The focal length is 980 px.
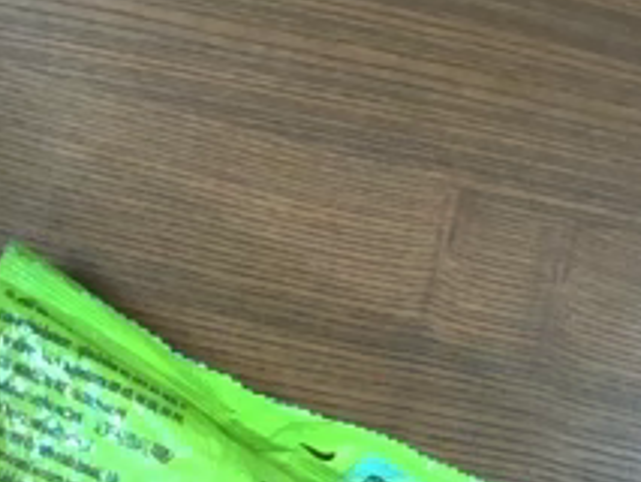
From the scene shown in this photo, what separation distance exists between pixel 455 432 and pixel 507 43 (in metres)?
0.112

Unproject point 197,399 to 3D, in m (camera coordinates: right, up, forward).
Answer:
(-0.029, -0.037, 0.223)

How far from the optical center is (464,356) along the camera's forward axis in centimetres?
27.9

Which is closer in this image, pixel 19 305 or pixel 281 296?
pixel 19 305

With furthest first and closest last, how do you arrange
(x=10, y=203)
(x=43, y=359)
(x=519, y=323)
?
(x=519, y=323), (x=10, y=203), (x=43, y=359)

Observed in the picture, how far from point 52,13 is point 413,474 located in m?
0.152

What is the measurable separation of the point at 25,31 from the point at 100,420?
0.353 feet

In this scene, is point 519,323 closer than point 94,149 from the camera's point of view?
No

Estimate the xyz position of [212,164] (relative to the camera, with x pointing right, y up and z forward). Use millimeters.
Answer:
(-30, 21, 266)

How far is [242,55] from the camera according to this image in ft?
0.886

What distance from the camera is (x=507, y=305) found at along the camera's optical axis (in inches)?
11.14

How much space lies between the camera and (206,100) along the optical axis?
267mm

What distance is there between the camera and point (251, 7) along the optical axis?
27.2cm

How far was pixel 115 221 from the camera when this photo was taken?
25.9 centimetres

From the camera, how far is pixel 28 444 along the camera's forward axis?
21.7 cm

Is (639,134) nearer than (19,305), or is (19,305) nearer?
(19,305)

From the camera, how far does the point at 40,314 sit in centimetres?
22.1

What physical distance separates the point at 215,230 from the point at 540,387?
0.339 feet

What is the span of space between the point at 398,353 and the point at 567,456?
0.059m

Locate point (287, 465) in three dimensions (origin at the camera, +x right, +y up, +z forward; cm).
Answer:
(-0.8, -5.3, 22.7)

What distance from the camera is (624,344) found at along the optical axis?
0.291 meters

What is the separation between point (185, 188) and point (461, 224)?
0.259 ft

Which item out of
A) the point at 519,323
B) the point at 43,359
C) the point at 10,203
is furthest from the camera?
the point at 519,323
